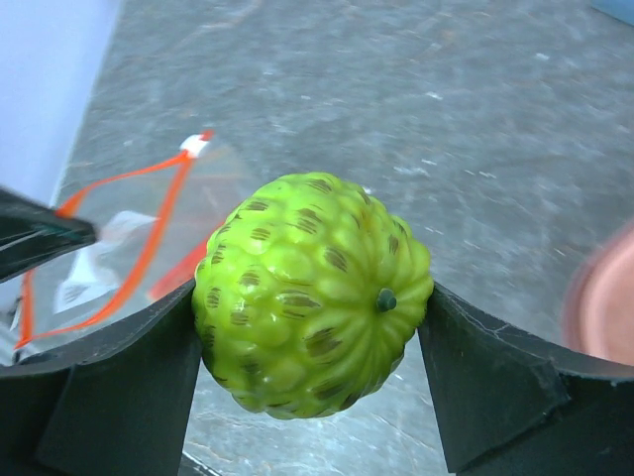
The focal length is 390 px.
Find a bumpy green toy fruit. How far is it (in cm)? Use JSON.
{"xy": [312, 292], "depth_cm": 9.6}
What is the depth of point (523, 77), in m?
0.389
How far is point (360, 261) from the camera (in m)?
0.102
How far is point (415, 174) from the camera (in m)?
0.419
